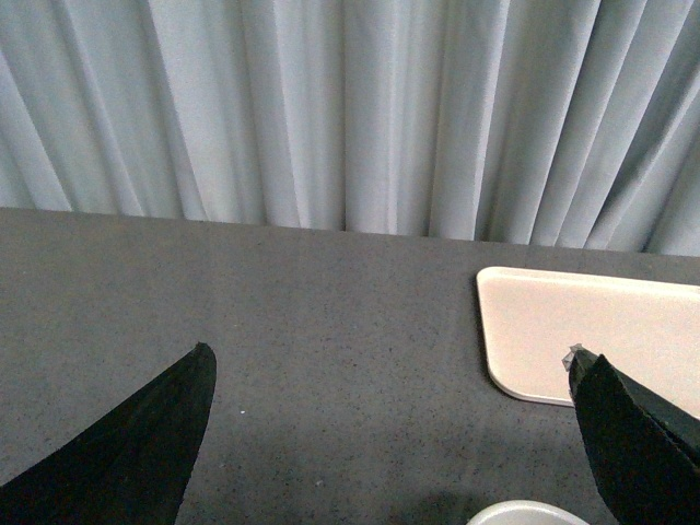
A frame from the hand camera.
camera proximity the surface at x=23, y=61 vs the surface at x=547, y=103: surface at x=547, y=103
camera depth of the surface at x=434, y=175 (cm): 63
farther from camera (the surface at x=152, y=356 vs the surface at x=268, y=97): surface at x=268, y=97
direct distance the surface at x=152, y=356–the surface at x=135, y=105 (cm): 40
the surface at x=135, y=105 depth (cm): 64
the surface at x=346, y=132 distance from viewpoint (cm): 61
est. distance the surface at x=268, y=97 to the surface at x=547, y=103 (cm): 35
